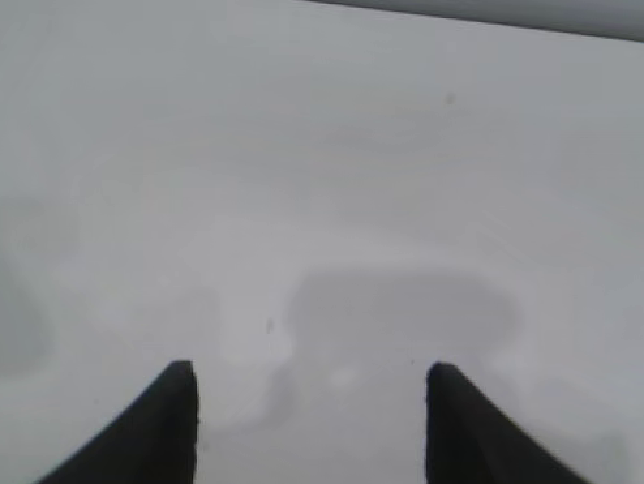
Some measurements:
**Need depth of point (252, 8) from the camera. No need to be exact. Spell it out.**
thirty-six centimetres

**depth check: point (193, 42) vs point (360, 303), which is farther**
point (193, 42)

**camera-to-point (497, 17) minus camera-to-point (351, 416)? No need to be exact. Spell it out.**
nine centimetres

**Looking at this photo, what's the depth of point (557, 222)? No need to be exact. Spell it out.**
thirty centimetres

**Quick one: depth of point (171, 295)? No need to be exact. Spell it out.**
thirty-one centimetres

